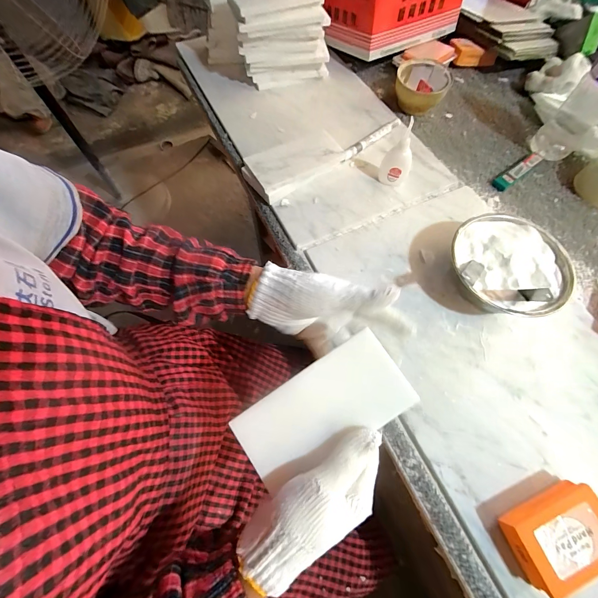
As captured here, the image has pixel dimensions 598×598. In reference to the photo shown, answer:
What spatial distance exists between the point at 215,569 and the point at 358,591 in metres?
0.307

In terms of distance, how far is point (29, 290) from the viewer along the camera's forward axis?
0.604ft

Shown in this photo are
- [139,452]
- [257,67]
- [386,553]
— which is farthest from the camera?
[257,67]

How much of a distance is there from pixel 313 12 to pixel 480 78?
38.9 centimetres

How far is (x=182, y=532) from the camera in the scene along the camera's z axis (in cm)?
31.8

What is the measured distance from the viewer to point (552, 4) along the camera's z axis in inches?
25.19

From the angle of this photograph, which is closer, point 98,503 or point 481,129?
point 98,503

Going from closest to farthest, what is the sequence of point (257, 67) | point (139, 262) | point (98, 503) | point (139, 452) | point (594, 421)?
point (98, 503)
point (139, 452)
point (139, 262)
point (594, 421)
point (257, 67)

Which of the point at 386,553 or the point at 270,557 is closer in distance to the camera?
the point at 270,557

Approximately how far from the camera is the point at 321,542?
0.711 feet

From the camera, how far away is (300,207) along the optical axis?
466mm

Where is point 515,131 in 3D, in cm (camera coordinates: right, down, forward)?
(40.9, -31.7, 55.4)

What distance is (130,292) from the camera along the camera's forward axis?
283 mm

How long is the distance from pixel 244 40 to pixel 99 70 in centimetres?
191.5

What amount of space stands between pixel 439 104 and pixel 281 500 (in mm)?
692

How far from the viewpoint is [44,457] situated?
0.161 metres

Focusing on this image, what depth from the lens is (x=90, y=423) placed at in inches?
7.43

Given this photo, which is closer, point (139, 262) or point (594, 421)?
point (139, 262)

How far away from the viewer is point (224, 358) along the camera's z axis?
0.455 meters

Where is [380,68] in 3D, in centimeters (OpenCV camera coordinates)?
(16.8, -47.7, 60.8)

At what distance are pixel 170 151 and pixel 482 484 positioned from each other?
85.38 inches

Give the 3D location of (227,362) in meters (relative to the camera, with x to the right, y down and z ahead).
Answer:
(-0.111, 0.098, 0.454)

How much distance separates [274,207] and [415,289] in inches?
9.68
